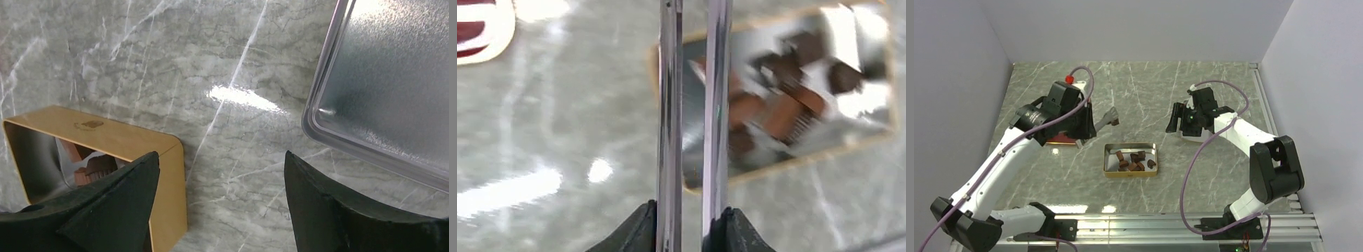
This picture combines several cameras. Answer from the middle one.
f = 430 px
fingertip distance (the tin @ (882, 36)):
322 mm.
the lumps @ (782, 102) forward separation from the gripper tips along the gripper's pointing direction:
190 mm.
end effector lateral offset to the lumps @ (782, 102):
Right: 65 mm.
